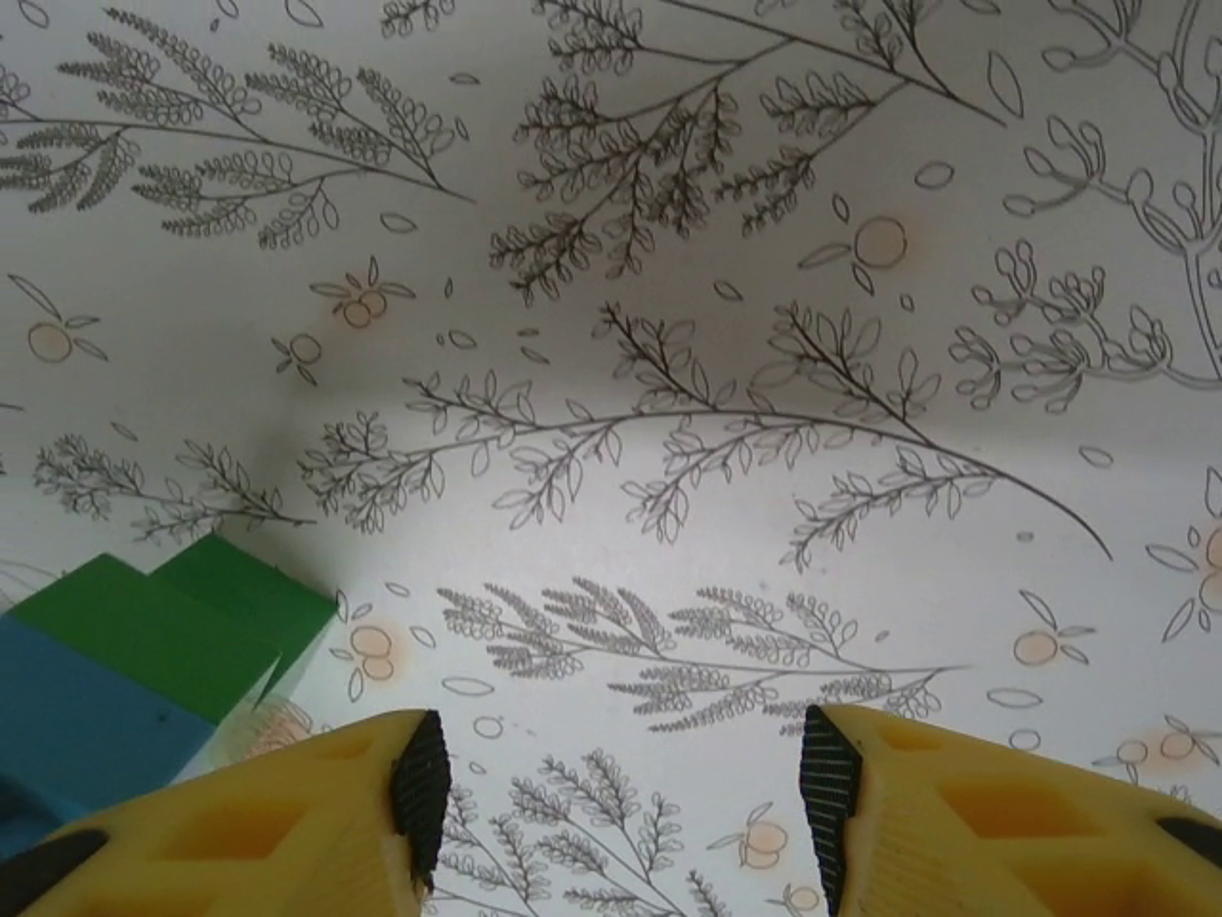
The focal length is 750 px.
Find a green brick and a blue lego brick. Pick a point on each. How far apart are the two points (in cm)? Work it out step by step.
Green brick: at (111, 612), depth ≈ 12.4 cm
Blue lego brick: at (90, 740), depth ≈ 10.9 cm
Difference across the image ≈ 1.7 cm
Depth difference = 12.4 − 10.9 = 1.5 cm
Straight-line distance = √(difference across the image² + depth difference²) = √(1.7² + 1.5²) = 2.3 cm
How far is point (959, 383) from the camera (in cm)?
13.8
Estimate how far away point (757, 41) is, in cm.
12.3
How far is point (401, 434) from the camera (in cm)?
14.7
